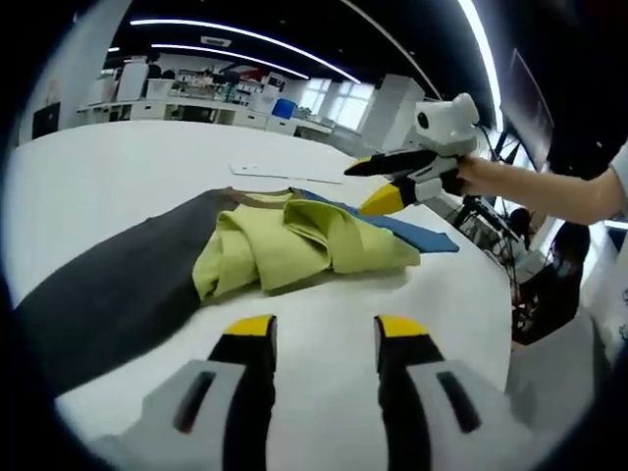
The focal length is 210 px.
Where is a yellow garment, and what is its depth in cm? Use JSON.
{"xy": [278, 247], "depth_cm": 18.6}
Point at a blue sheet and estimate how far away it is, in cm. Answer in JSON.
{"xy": [428, 240], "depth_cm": 44.8}
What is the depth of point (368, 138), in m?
4.34
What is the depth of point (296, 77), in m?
5.67
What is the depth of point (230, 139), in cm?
58.4
